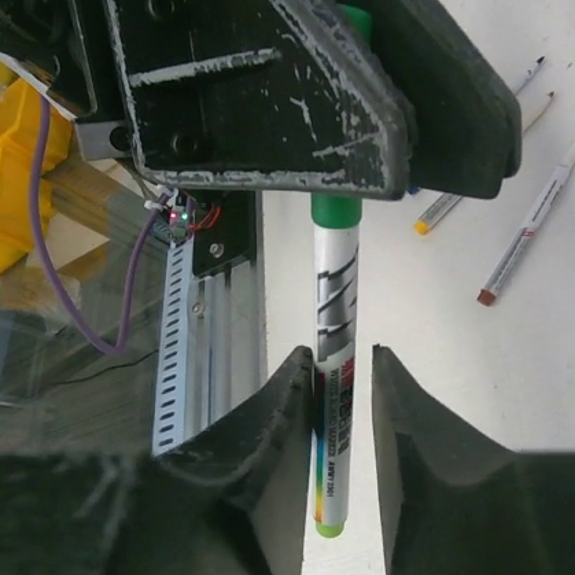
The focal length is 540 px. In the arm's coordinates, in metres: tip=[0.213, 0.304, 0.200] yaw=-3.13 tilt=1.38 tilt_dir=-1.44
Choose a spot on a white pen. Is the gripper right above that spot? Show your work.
White pen: at (546, 199)
Going straight down, the gripper lands at: (520, 456)
Offset right in the picture ≈ 0.041 m
Offset up in the picture ≈ 0.151 m
Picture right, in the arm's axes = (cos(yaw), sin(yaw)) = (cos(-3.13), sin(-3.13)) = (-1.000, -0.012)
Picture up, in the arm's axes = (-sin(yaw), cos(yaw)) = (0.012, -1.000)
Move = offset right × picture right + offset up × picture up = 0.041 × (-1.000, -0.012) + 0.151 × (0.012, -1.000) = (-0.039, -0.151) m
Goal = tip + move = (0.213, 0.304) + (-0.039, -0.151) = (0.174, 0.153) m
Length of the move = √((-0.039)² + (-0.151)²) = 0.156 m
Lined up (within 0.02 m)? 0.156 ≥ 0.02, so no
